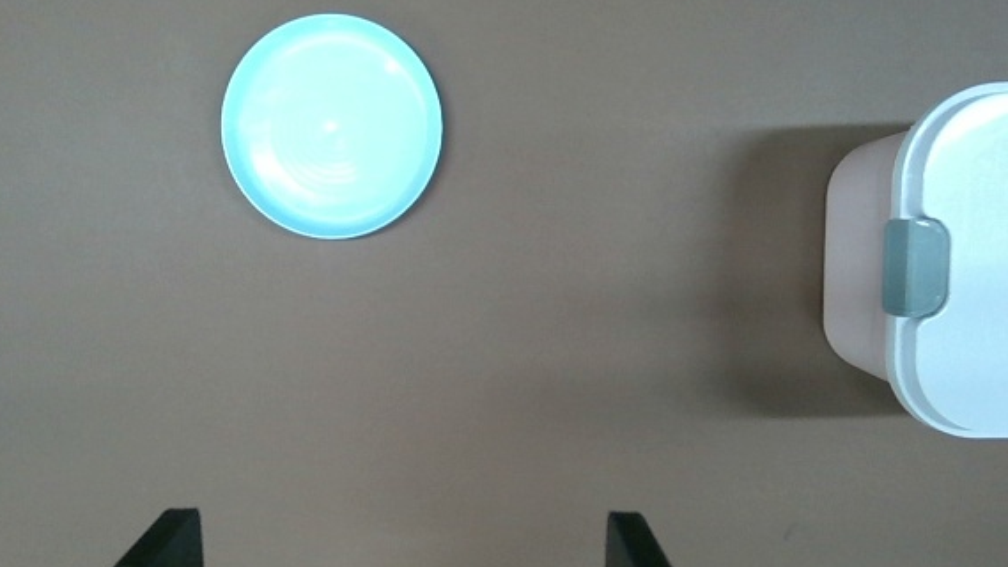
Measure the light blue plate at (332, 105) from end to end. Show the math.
Real size ≈ 18.6 cm
Edges: (332, 15), (332, 238)
Apparent size = 238 − 15 = 223 px
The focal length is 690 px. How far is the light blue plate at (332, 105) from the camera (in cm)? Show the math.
Depth = focal length × real size / apparent size = 690 × 18.6 / 223 = 57.6 cm
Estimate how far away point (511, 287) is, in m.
0.605
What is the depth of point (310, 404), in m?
0.615
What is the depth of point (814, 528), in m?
0.628
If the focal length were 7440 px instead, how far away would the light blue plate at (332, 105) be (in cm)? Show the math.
Depth = focal length × real size / apparent size = 7440 × 18.6 / 223 = 620.6 cm
